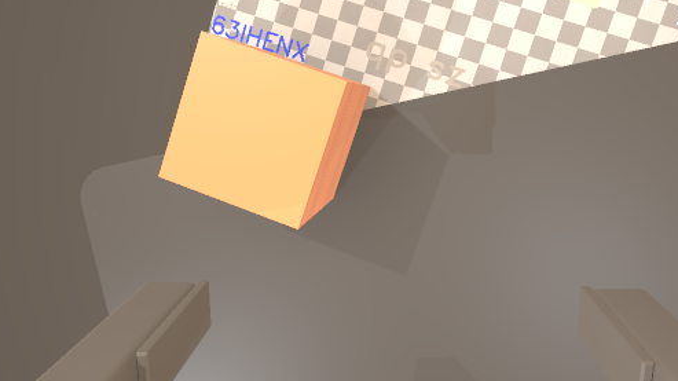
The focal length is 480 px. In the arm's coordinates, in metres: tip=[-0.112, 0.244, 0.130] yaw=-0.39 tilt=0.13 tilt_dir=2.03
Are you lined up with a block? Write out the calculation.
Block: at (261, 131)
Where the gripper would land: (414, 217)
Gap right in the image: about -0.049 m
Gap up in the image: about 0.040 m
Image right, in the arm's axes = (cos(yaw), sin(yaw)) = (cos(-0.39), sin(-0.39)) = (0.925, -0.380)
Image up, in the arm's axes = (-sin(yaw), cos(yaw)) = (0.380, 0.925)
Move = gap right * image right + gap up * image up = -0.049 * (0.925, -0.380) + 0.040 * (0.380, 0.925) = (-0.030, 0.056) m
New position = tip + move = (-0.112, 0.244) + (-0.030, 0.056) = (-0.142, 0.300) m
Length of the move = sqrt((-0.030)^2 + 0.056^2) = 0.064 m
Lined up (within 0.02 m)? 0.064 >= 0.02, so no
